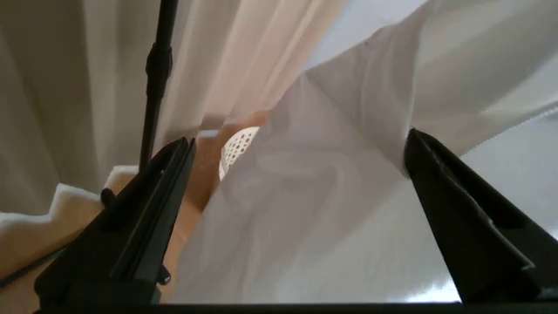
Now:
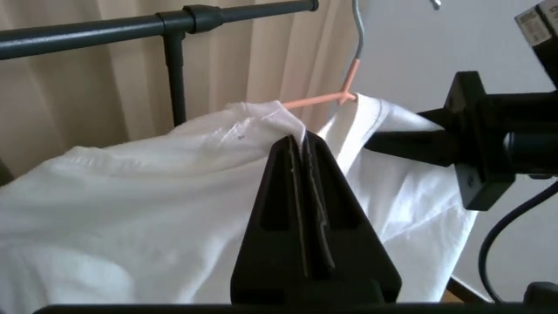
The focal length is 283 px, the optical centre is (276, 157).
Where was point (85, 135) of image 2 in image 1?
out of view
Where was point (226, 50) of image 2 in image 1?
out of view
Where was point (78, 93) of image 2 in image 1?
out of view
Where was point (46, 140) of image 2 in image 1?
out of view
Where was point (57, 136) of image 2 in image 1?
out of view
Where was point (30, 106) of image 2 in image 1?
out of view
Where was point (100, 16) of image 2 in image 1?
out of view
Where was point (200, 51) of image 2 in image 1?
out of view
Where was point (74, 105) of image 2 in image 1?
out of view
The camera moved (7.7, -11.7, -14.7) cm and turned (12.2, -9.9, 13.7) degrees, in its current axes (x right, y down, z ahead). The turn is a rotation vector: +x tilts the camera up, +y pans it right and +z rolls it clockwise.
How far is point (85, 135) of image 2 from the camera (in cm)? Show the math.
In image 1: out of view, so can't triangulate
Estimated depth: about 56.0 cm
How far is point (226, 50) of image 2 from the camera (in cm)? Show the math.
In image 1: out of view, so can't triangulate
Estimated depth: about 67.9 cm
